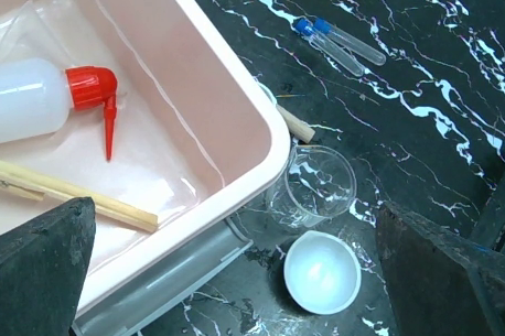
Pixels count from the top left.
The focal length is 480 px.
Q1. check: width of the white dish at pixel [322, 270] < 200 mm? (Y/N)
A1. Y

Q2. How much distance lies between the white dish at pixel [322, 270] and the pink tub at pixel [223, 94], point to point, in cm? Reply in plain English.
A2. Measured point to point, the white dish at pixel [322, 270] and the pink tub at pixel [223, 94] are 18 cm apart.

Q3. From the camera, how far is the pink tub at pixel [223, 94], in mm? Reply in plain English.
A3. The depth of the pink tub at pixel [223, 94] is 307 mm.

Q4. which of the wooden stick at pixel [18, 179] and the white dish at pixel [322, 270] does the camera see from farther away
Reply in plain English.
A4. Of the wooden stick at pixel [18, 179] and the white dish at pixel [322, 270], the one with the larger depth is the white dish.

